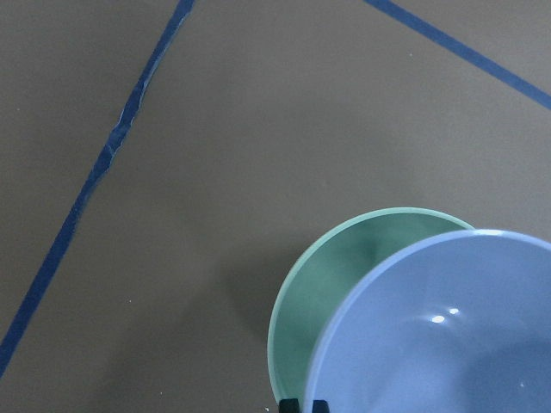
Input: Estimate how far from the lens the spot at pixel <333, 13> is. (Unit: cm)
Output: ~28.0 centimeters
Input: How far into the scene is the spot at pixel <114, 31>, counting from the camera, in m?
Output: ~0.262 meters
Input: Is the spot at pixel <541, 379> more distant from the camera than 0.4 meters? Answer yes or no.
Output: no
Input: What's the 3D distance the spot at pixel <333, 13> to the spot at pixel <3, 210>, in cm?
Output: ~25.6 centimeters
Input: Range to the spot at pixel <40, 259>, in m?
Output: ~0.256 meters
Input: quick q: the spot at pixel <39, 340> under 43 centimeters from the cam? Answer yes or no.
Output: yes
